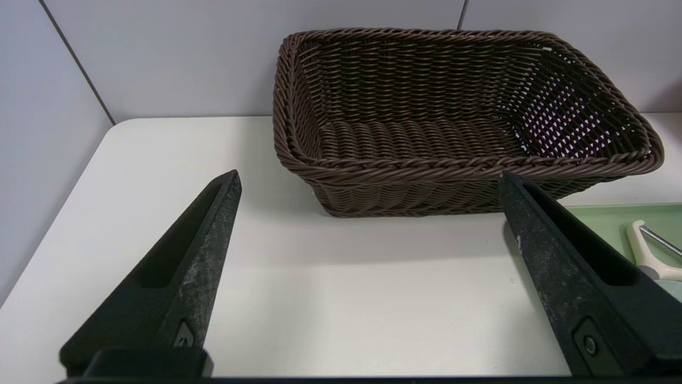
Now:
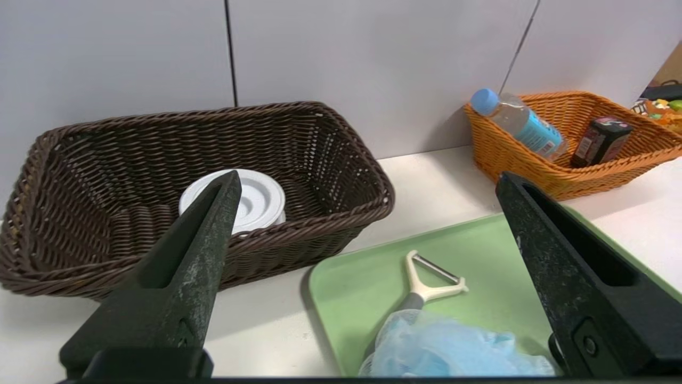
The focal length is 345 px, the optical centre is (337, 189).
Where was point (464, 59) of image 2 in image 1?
out of view
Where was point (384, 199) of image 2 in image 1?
[650, 153]
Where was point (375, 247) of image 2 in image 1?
[591, 208]
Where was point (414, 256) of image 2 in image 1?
[641, 227]
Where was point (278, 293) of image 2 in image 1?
[481, 232]
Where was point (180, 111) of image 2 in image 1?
[404, 28]
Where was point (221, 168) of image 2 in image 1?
[424, 95]
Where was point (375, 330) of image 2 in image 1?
hidden
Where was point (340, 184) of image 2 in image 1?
[561, 130]
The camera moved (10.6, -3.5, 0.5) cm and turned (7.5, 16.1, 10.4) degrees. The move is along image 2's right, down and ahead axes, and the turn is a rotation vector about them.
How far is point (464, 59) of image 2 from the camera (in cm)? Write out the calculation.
Same point in image 1: out of view, so can't triangulate
Depth ≈ 46.6 cm
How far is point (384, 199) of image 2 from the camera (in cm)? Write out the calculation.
Same point in image 1: (650, 153)
Lens distortion: small
With the camera's turn undone = (650, 153) rotated by (-7.5, -16.1, -10.4) degrees = (499, 163)
Shift in x = 499 - 384 = 115 px
Pixels from centre = 499 - 337 = 162 px
Depth = (focal length · move right - pixels from centre · move ahead) / shift = (345 · 10.6 - 162 · 0.5) / 115 = (3657 - 81) / 115 = 3576 / 115 = 31.1 cm
